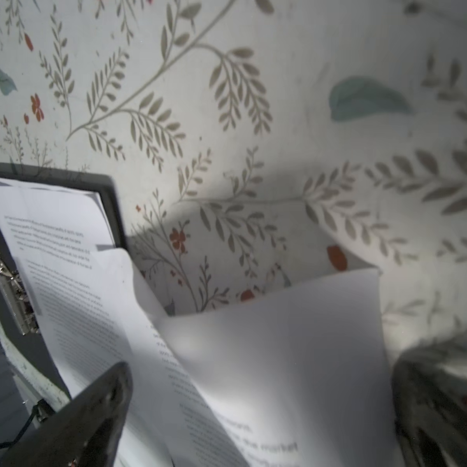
Which direction and how far sideways to align the fingertips with the metal clip located at (13, 290) (millimetres)?

left 285

what's the forward distance to the metal clip located at (13, 290) from the fingertips along the gripper's pointing direction
(Unit: millimetres) Just the number.

179

